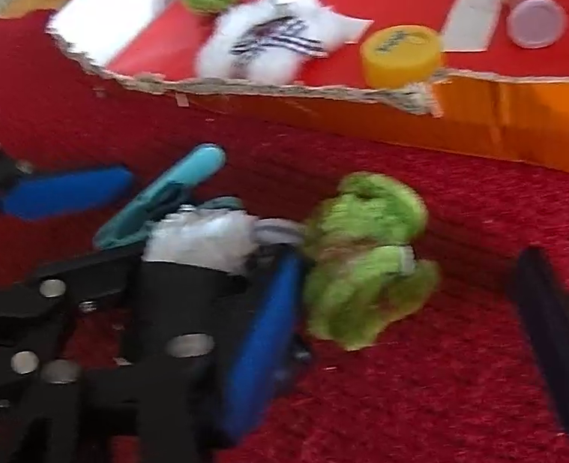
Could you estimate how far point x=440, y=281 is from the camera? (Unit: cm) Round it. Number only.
13
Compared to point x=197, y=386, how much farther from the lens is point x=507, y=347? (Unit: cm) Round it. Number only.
3
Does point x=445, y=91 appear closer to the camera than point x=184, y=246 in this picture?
yes
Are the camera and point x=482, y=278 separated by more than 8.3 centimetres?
yes
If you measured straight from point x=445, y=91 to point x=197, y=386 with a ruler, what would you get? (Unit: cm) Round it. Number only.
8
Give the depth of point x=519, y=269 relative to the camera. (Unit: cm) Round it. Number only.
10
